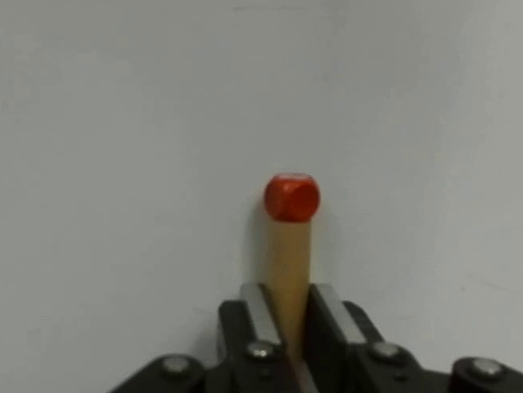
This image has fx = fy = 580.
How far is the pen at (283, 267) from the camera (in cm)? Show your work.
Actual size ≈ 1.2 cm
Endpoints: (265, 267), (310, 267)
Apparent size = 310 - 265 = 45 px
Depth = focal length * actual size / apparent size = 580 * 1.2 / 45 = 15.5 cm
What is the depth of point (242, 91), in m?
0.158
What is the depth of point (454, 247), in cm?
16.3
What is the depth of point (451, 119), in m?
0.155
